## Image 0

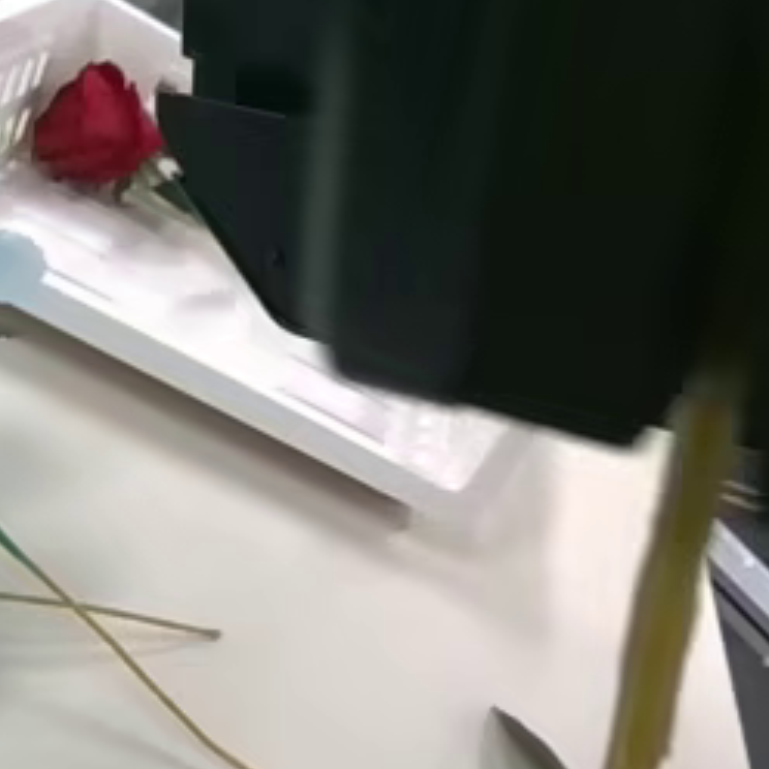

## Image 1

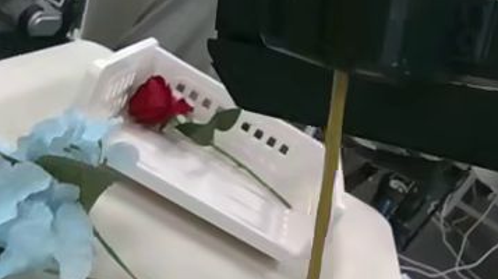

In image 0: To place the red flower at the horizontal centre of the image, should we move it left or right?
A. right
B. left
A
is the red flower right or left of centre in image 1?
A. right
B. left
B
